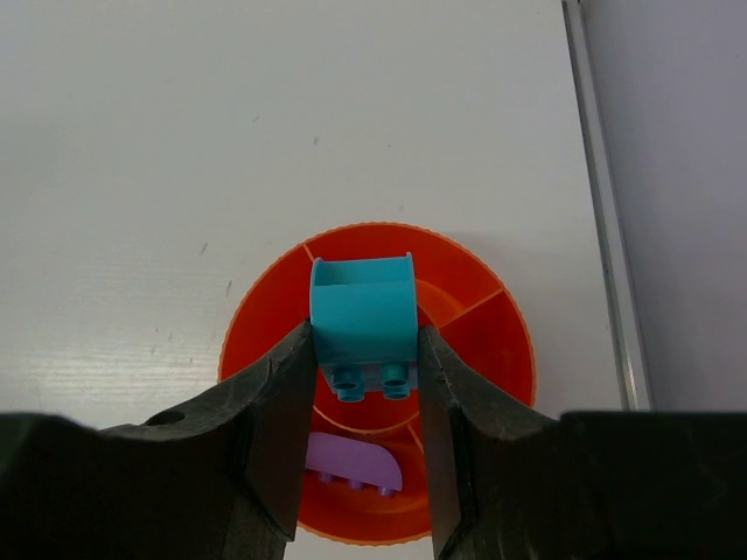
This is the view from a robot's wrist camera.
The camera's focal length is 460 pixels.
Looking at this picture, how long is the teal brick at (363, 321)? Roughly is fine. Answer in a sentence. -> That's around 0.05 metres.
width of the teal brick at (363, 321)? Roughly is fine. Tell me briefly. -> The teal brick at (363, 321): about 0.03 metres.
Say how far the orange divided bowl at (479, 338) is from the purple brick at (351, 466). Roughly is fine. Tell me briefly. -> Around 0.09 metres, point to point.
The metal rail at (601, 210) to the teal brick at (363, 321), how far? Roughly is fine. Tell me briefly. -> About 0.28 metres.
farther from camera: the metal rail or the purple brick at (351, 466)? Tell me briefly. -> The metal rail, I'd say.
